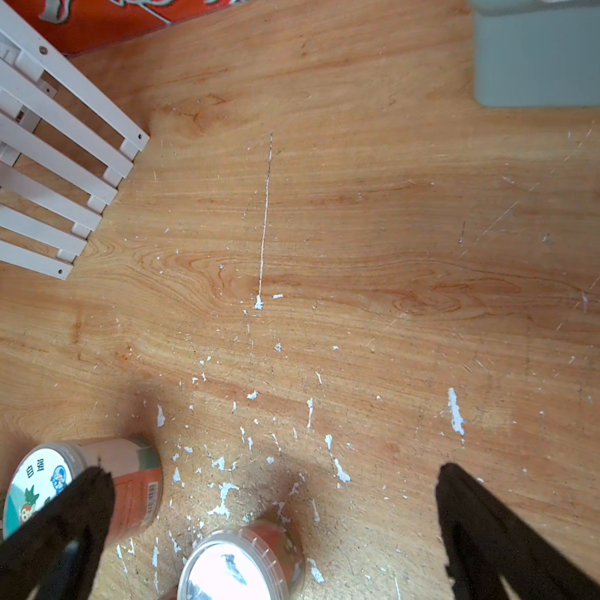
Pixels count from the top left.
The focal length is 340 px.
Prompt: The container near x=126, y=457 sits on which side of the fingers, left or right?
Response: left

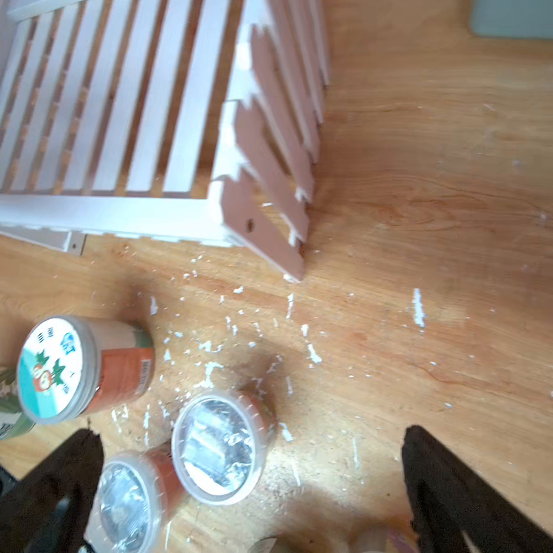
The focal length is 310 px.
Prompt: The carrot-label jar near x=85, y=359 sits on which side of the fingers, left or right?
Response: left

